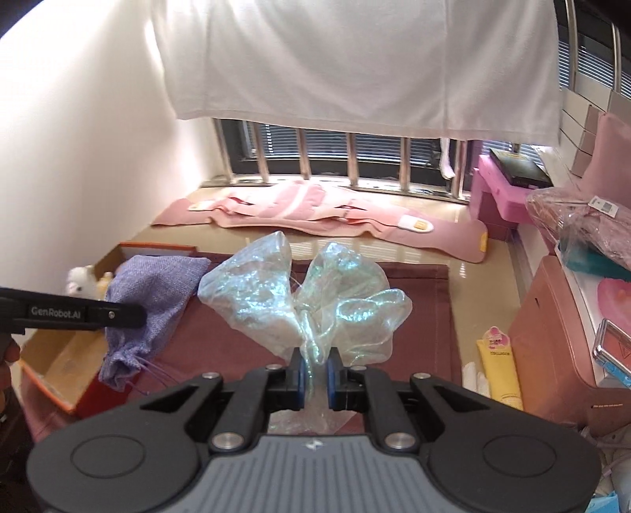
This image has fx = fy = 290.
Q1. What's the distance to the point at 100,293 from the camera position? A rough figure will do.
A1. 39 centimetres.

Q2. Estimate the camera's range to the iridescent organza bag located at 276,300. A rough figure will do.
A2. 15 centimetres.

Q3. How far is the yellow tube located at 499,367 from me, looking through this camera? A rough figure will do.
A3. 29 centimetres.

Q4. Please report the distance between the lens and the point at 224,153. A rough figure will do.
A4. 78 centimetres.

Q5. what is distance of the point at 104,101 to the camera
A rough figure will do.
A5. 47 centimetres.

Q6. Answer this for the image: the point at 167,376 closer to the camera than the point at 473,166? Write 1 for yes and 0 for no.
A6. 1

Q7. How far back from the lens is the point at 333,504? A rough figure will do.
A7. 4 centimetres.

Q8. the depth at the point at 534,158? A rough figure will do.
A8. 45 centimetres.

